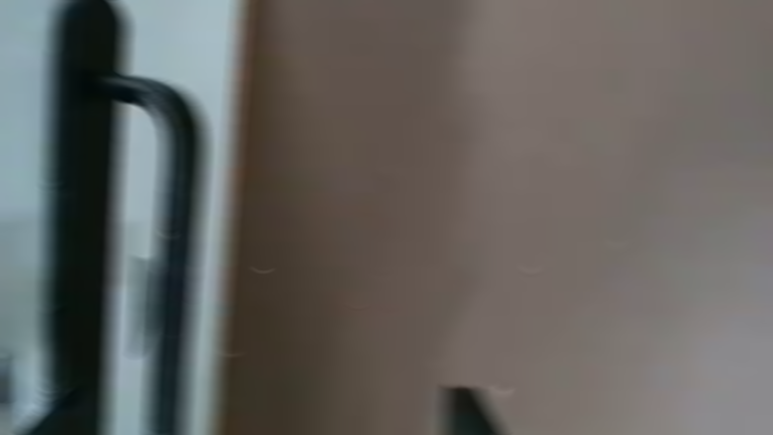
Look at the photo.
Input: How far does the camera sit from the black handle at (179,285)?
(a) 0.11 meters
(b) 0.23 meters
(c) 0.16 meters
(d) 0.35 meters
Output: c
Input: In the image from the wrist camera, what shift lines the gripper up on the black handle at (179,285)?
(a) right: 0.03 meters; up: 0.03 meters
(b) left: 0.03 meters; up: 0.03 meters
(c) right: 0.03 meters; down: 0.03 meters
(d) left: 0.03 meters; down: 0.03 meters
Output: b
